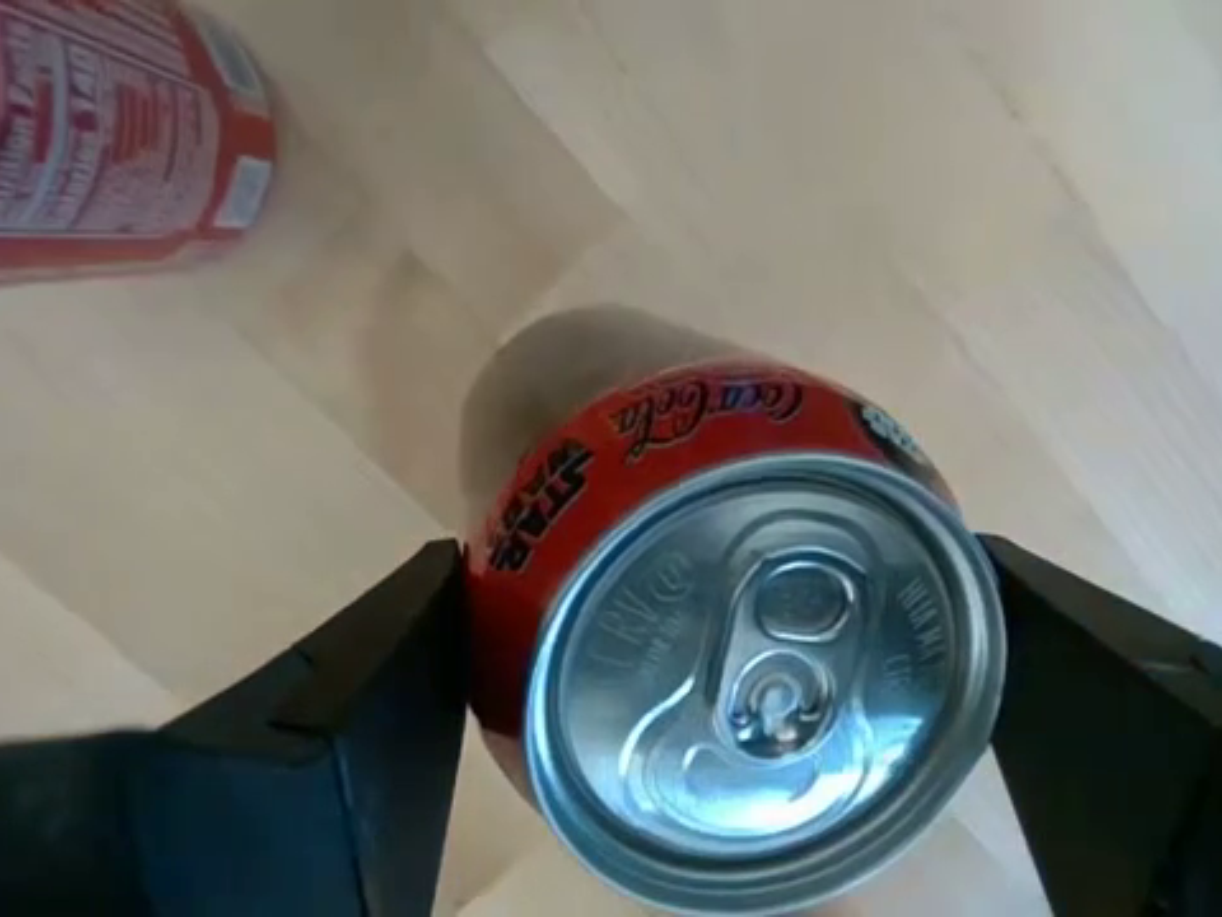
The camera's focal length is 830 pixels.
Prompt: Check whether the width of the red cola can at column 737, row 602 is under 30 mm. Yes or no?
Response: No

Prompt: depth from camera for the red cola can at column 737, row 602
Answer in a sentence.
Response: Relative to the camera, the red cola can at column 737, row 602 sits at a depth of 86 mm.

